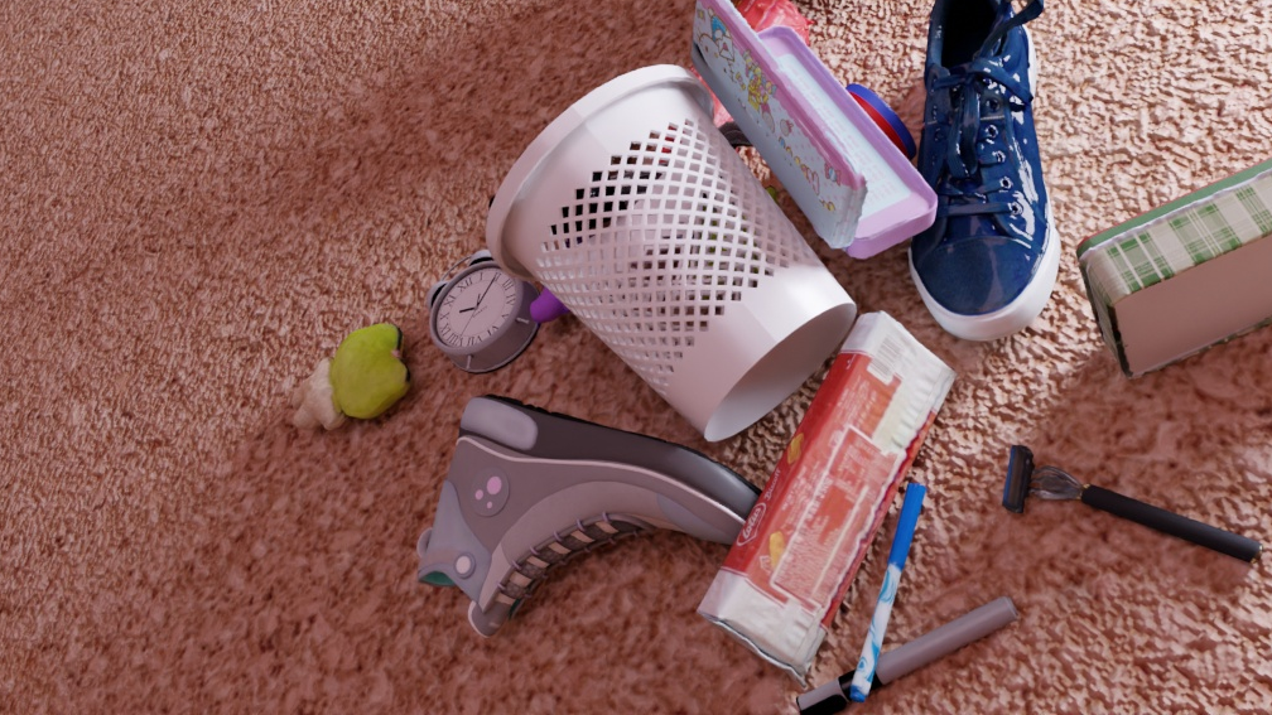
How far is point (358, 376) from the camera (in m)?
0.97
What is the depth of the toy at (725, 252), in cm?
90.5
